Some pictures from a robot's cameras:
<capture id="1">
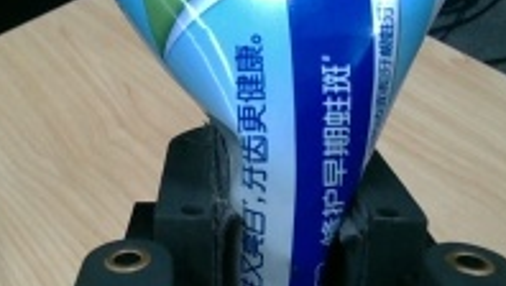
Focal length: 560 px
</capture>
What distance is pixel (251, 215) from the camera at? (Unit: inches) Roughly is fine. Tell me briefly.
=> Roughly 3 inches from the viewpoint.
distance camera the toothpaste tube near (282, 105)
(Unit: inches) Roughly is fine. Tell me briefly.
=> Around 3 inches.
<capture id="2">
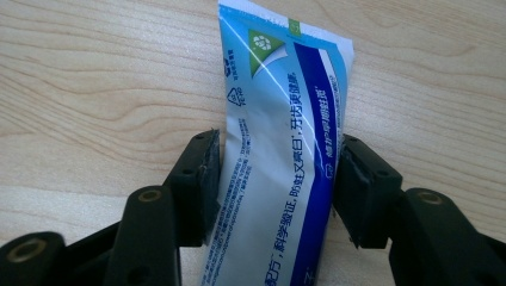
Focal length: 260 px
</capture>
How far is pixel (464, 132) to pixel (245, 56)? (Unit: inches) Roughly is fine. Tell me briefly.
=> I'd say 4 inches.
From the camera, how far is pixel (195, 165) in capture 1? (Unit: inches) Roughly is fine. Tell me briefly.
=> The depth is 4 inches.
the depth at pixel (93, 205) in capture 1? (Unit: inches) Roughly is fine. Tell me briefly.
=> Estimated at 15 inches.
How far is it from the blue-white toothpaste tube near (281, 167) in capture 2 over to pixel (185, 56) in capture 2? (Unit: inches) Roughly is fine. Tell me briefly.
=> 3 inches or so.
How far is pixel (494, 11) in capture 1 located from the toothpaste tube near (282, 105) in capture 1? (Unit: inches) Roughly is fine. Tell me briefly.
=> 66 inches or so.
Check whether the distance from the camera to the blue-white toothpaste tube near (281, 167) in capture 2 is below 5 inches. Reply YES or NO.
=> YES
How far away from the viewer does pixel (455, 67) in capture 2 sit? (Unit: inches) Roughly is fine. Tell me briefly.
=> It's 5 inches away.
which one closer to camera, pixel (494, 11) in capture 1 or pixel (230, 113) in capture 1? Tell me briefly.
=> Pixel (230, 113) in capture 1.
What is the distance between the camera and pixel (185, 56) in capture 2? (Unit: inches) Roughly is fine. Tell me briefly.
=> I'd estimate 4 inches.
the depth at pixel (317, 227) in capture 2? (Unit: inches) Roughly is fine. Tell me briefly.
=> I'd estimate 3 inches.
